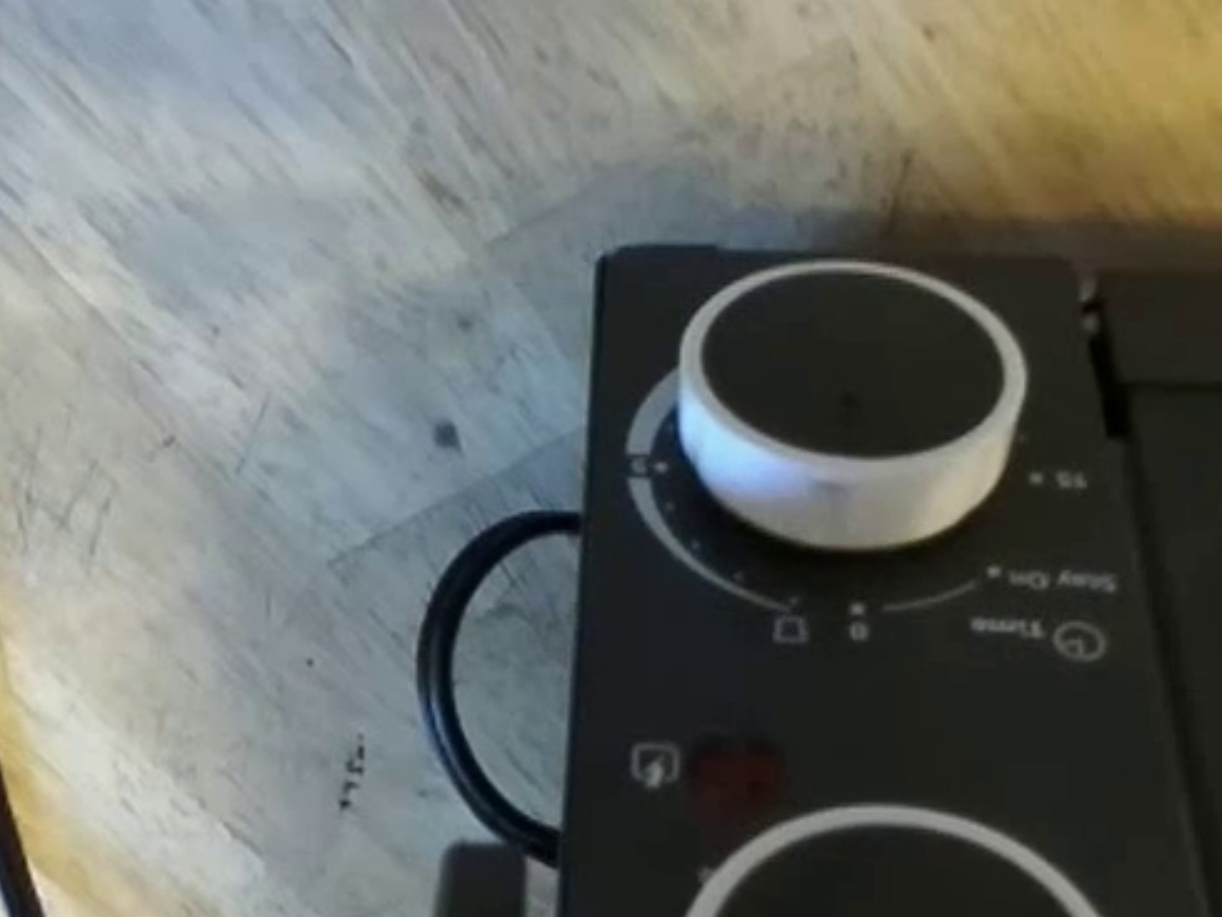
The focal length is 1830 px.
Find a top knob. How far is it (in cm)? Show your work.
Location: (850, 366)
Opposite edges: (675, 379), (1014, 431)
Size in pixels = sqrt((1014 - 675)**2 + (431 - 379)**2) = 343 px
True size ~ 4.1 cm
Distance = focal length * true size / size in pixels = 1830 * 4.1 / 343 = 21.9 cm
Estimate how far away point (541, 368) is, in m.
0.311
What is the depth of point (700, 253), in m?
0.265
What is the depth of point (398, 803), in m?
0.385
